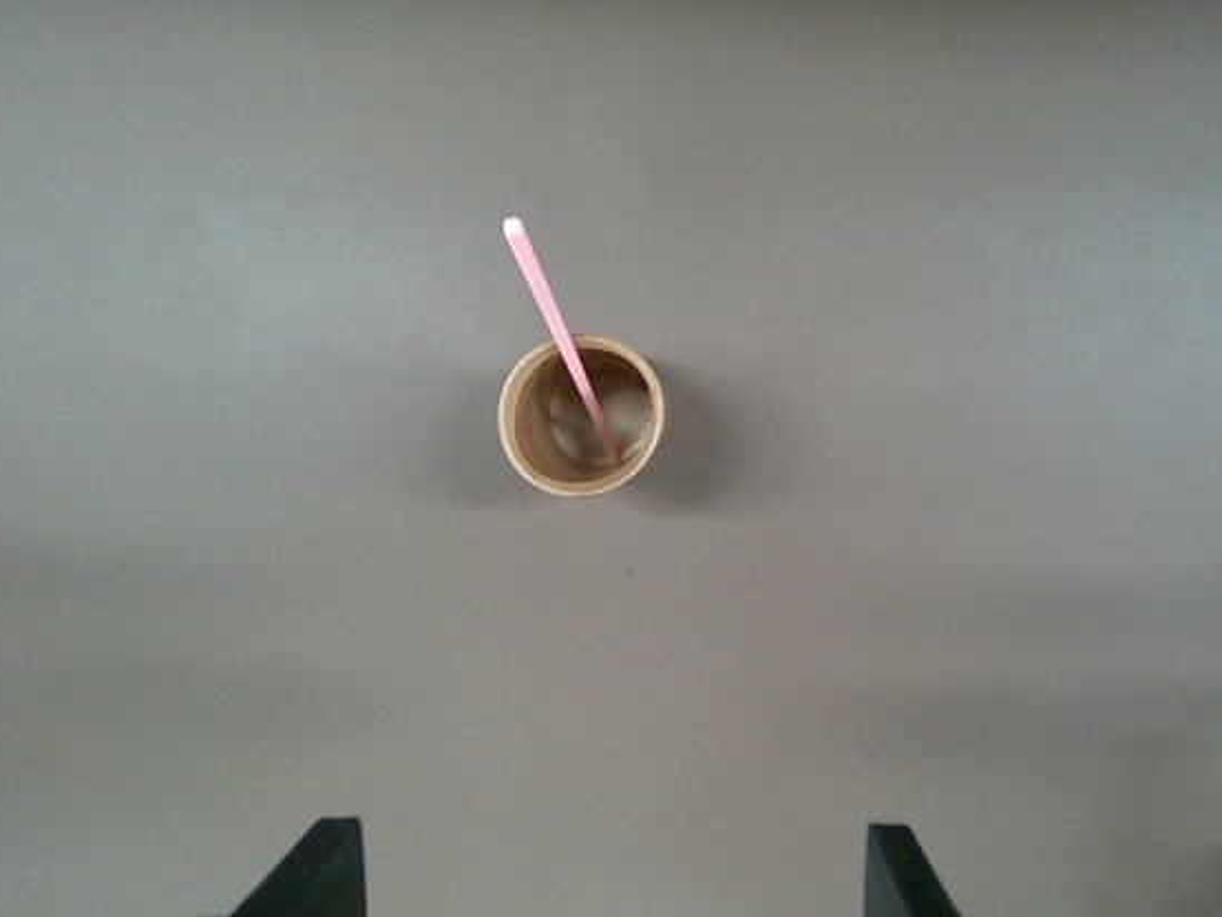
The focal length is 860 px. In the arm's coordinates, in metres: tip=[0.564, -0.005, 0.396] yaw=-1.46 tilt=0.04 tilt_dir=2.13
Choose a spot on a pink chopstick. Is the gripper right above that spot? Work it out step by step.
Pink chopstick: at (560, 334)
Going straight down, the gripper lands at: (676, 543)
Error right in the picture ≈ -0.048 m
Error up in the picture ≈ 0.120 m
Picture right, in the arm's axes = (cos(yaw), sin(yaw)) = (cos(-1.46), sin(-1.46)) = (0.111, -0.994)
Picture up, in the arm's axes = (-sin(yaw), cos(yaw)) = (0.994, 0.111)
Move = error right × picture right + error up × picture up = -0.048 × (0.111, -0.994) + 0.120 × (0.994, 0.111) = (0.114, 0.061) m
New position = tip + move = (0.564, -0.005) + (0.114, 0.061) = (0.678, 0.056) m
Distance to move = √(0.114² + 0.061²) = 0.129 m
Lined up (within 0.02 m)? 0.129 ≥ 0.02, so no
